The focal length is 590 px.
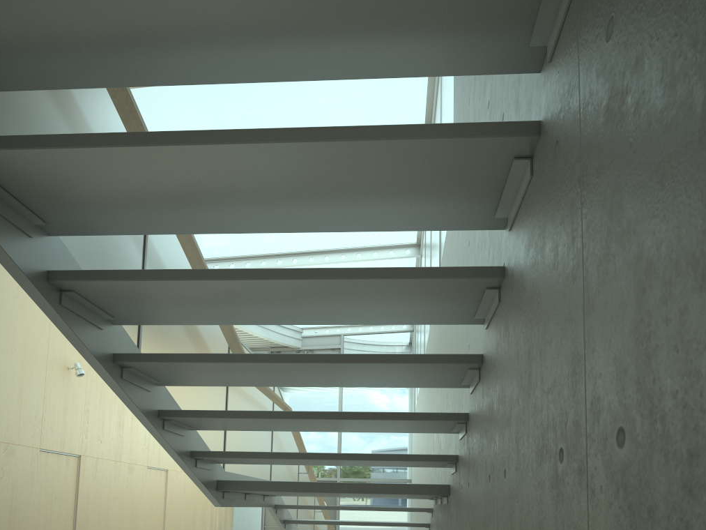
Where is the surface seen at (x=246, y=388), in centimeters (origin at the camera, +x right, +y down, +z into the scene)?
(-84, 94, 460)

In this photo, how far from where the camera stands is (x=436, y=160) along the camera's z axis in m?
1.66

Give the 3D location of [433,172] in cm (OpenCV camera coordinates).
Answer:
(21, -23, 171)

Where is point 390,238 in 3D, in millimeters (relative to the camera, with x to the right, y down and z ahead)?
(672, -436, 11174)

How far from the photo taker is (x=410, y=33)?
1513mm

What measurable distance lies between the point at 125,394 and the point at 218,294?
787 mm

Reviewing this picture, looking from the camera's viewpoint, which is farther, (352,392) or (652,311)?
(352,392)

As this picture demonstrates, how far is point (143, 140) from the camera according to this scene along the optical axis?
164cm

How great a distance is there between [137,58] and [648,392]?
1.38m

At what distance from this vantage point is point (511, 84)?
2026 mm

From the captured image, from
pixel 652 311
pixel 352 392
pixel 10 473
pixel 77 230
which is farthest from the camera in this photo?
pixel 352 392

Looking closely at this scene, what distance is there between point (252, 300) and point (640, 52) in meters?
1.51

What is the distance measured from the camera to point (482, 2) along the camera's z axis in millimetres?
1435

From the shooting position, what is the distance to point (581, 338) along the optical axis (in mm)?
1073

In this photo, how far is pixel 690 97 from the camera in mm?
757

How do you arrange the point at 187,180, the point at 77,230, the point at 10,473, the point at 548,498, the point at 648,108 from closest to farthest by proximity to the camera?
1. the point at 648,108
2. the point at 548,498
3. the point at 187,180
4. the point at 77,230
5. the point at 10,473

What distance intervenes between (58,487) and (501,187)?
7485 millimetres

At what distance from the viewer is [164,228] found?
2.04 m

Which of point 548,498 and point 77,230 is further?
point 77,230

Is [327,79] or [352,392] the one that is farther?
[352,392]

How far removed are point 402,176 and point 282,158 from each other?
32cm

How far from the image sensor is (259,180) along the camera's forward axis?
1765 mm

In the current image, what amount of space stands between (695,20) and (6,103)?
75.7 inches
